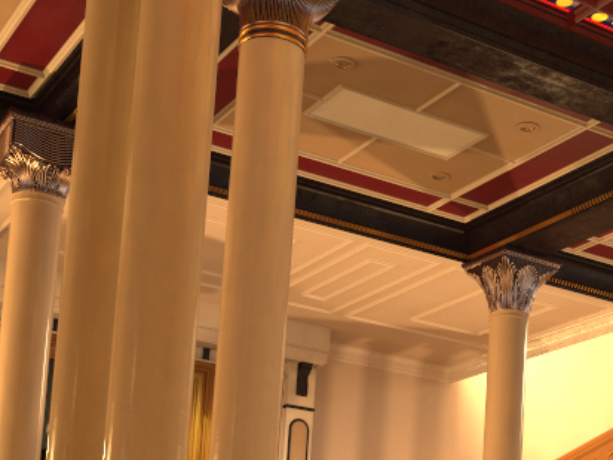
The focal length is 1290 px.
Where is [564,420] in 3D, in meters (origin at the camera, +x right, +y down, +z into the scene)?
(3.69, 2.63, 18.15)

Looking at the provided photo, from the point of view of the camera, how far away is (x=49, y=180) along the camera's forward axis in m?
9.88

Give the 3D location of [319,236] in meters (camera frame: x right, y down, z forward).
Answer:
(0.13, 0.08, 13.00)

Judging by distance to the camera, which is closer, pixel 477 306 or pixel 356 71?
pixel 356 71

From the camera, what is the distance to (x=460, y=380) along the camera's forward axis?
57.3 ft

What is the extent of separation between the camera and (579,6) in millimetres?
8371

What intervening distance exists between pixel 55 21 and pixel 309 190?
2880 millimetres

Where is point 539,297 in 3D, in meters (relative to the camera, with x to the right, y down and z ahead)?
(2.55, 0.70, 14.26)

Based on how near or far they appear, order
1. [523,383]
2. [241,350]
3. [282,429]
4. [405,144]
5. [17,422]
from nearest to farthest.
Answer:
[241,350], [17,422], [405,144], [523,383], [282,429]

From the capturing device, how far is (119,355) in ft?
18.3

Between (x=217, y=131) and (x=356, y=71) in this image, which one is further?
(x=217, y=131)

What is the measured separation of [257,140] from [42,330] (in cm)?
319

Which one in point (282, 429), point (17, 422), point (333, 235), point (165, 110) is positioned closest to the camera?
point (165, 110)

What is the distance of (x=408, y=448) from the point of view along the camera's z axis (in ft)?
55.1

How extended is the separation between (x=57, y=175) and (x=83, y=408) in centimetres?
394

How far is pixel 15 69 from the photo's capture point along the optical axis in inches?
389

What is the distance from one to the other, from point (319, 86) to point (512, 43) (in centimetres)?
180

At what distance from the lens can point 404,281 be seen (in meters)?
14.1

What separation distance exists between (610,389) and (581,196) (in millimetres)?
8639

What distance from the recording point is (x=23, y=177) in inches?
389

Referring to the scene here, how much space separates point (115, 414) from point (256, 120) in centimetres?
216

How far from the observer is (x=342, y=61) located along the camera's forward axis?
30.8 feet
